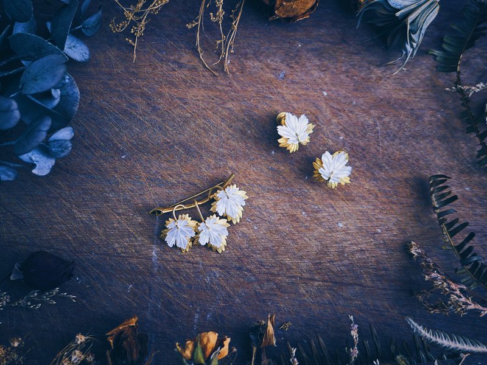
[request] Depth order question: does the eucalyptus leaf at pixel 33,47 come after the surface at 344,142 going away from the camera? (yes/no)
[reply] no
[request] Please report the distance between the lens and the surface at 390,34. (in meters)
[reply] 0.268 meters
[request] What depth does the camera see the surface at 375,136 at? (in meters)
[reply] 0.278 meters
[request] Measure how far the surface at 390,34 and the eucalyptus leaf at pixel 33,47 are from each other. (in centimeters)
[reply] 22.2 centimeters
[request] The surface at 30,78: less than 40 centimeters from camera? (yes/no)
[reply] yes
